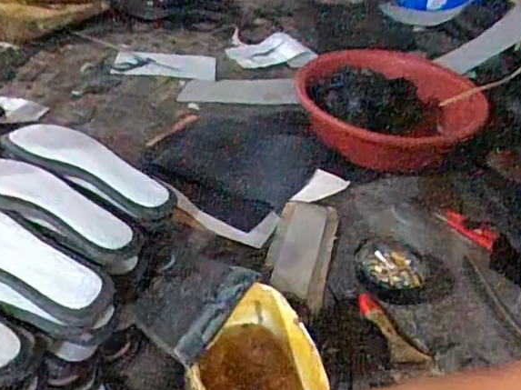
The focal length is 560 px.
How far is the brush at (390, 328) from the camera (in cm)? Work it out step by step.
Edge pixels: (358, 295), (427, 363)
Real span across the line of sight ≈ 12.5 cm
Span in pixels = √((427 − 358)² + (363 − 295)²) = 97 px
Depth = focal length × real span / span in pixels = 560 × 12.5 / 97 = 72.2 cm
